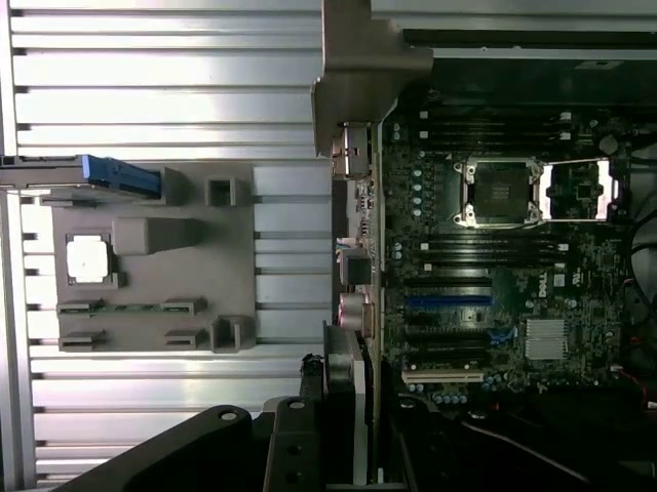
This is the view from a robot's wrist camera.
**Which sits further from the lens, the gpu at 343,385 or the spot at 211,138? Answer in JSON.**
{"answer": "spot at 211,138"}

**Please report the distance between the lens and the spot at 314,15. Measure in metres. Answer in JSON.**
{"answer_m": 0.43}

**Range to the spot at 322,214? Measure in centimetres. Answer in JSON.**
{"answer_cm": 45}

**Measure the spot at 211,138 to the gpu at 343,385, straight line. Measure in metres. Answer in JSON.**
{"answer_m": 0.38}

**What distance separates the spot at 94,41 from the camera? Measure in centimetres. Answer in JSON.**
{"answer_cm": 43}

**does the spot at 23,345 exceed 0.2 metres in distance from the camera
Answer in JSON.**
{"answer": true}

